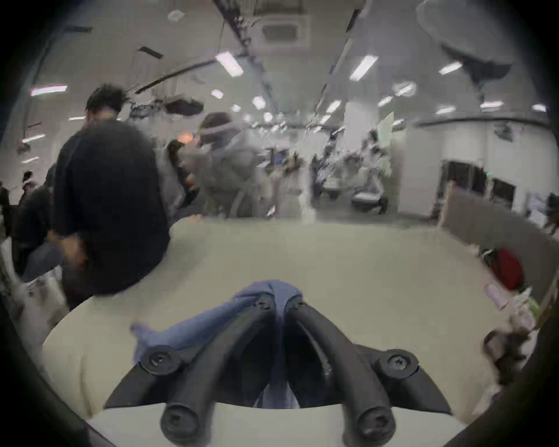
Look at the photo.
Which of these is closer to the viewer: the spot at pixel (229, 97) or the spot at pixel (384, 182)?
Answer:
the spot at pixel (384, 182)
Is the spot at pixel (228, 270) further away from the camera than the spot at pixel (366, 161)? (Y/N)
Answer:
N
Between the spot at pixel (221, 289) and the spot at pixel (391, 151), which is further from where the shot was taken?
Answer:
the spot at pixel (391, 151)
